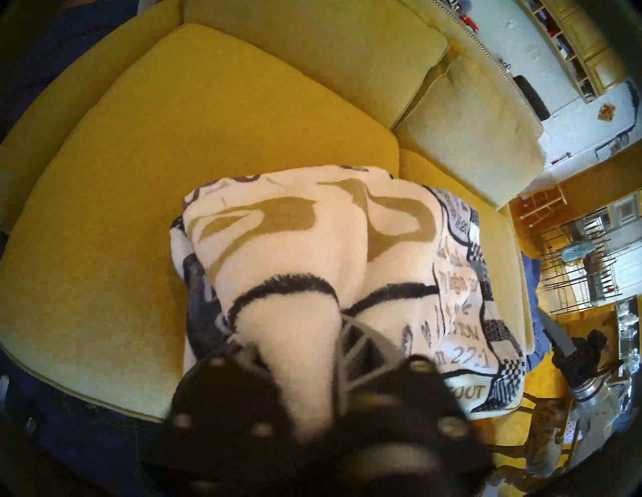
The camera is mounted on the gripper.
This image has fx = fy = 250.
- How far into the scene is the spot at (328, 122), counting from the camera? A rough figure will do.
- 49 cm
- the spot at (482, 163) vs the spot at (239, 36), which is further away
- The spot at (482, 163)
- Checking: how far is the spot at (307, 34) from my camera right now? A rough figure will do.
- 49 cm
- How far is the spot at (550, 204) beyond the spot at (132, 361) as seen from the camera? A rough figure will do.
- 242 cm
